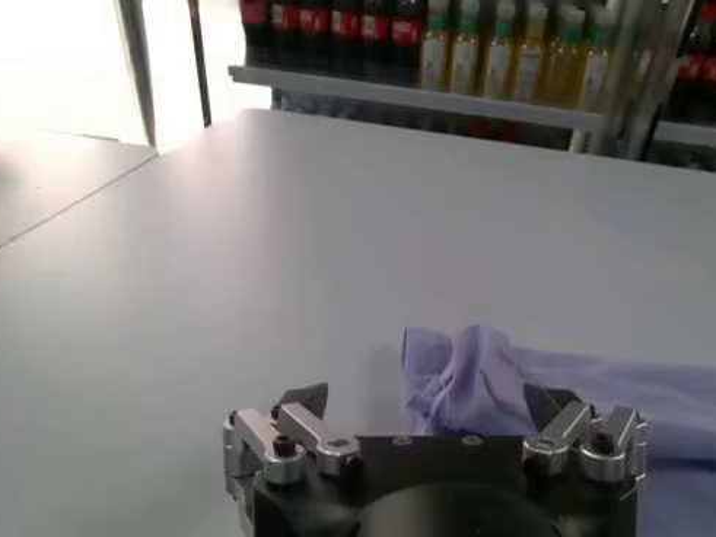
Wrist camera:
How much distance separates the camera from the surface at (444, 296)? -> Roughly 0.345 m
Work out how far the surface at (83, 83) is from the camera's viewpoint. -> Roughly 1.993 m
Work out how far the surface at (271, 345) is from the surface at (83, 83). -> Roughly 2.125 m
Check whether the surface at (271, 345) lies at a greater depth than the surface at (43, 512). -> Yes
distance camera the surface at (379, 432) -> Roughly 0.248 m
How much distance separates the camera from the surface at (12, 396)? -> Roughly 0.259 m
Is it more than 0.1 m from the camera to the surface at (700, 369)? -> Yes
